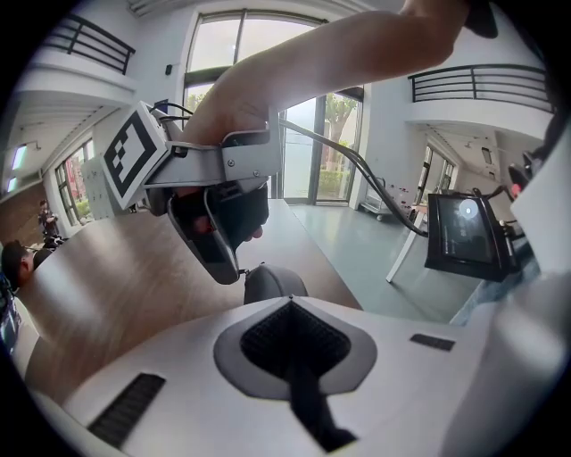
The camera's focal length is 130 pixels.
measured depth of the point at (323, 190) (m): 2.91
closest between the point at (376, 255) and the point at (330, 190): point at (376, 255)
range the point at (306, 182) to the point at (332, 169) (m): 0.65
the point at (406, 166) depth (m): 2.57
